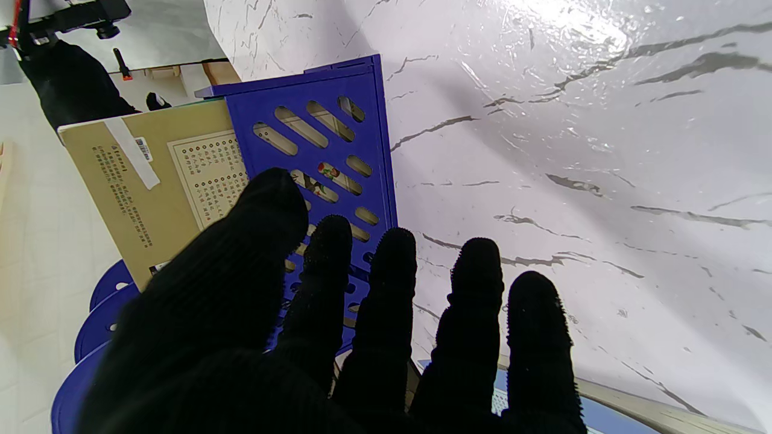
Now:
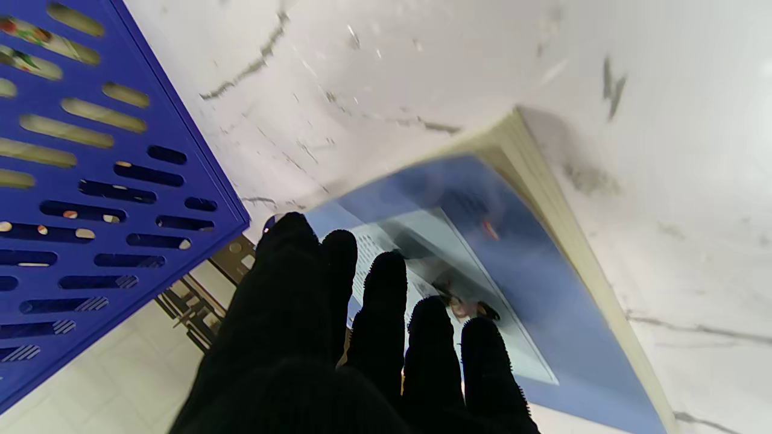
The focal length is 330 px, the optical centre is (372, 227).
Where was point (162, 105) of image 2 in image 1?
[387, 225]
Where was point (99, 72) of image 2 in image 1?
[360, 200]
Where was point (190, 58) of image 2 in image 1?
[435, 216]
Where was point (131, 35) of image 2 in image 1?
[388, 178]
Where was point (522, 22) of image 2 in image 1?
out of view
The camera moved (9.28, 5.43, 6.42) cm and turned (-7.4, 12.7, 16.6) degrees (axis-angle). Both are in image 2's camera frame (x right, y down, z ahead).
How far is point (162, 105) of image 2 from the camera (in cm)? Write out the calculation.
Match in image 1: (387, 225)
Lens distortion: small
Corrected for the turn = (387, 225) rotated by (7.4, -12.7, -16.6) degrees = (306, 189)
Parallax in x = 306 - 162 = 144 px
Pixels from centre = 306 - 372 = -66 px
Depth = (focal length · move right - pixels from centre · move ahead) / parallax = (330 · 9.28 - (-66) · 6.42) / 144 = (3062.4 - (-423.72)) / 144 = 3486.12 / 144 = 24.2 cm
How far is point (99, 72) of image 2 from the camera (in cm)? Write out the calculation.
Match in image 1: (360, 200)
Lens distortion: small
Corrected for the turn = (360, 200) rotated by (7.4, -12.7, -16.6) degrees = (271, 171)
Parallax in x = 271 - 99 = 172 px
Pixels from centre = 271 - 372 = -101 px
Depth = (focal length · move right - pixels from centre · move ahead) / parallax = (330 · 9.28 - (-101) · 6.42) / 172 = (3062.4 - (-648.42)) / 172 = 3710.82 / 172 = 21.6 cm
